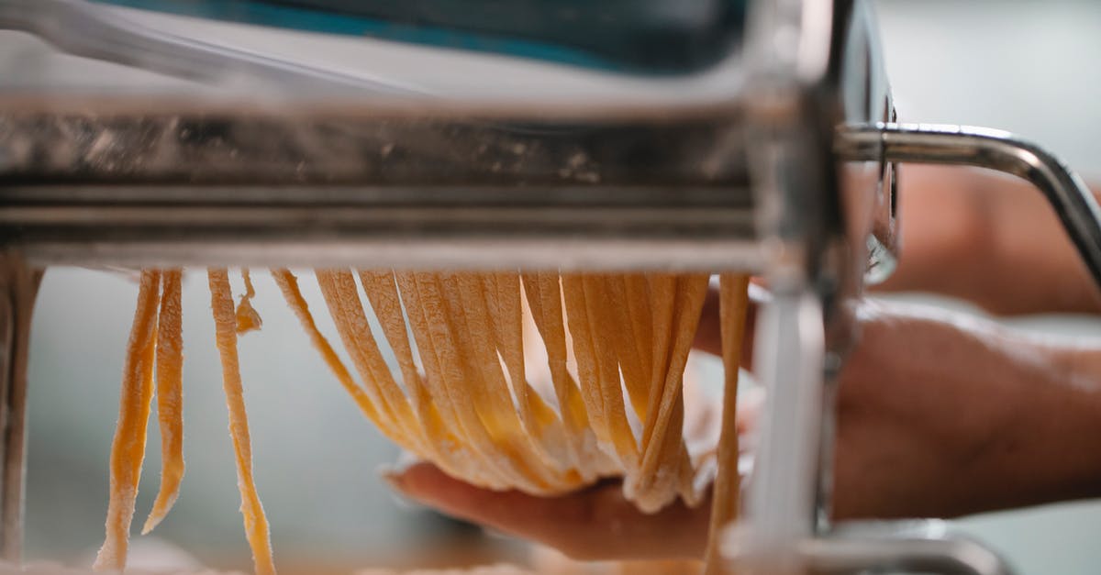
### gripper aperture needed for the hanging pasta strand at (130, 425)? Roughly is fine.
6 mm

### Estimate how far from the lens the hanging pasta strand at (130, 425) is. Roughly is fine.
293 mm

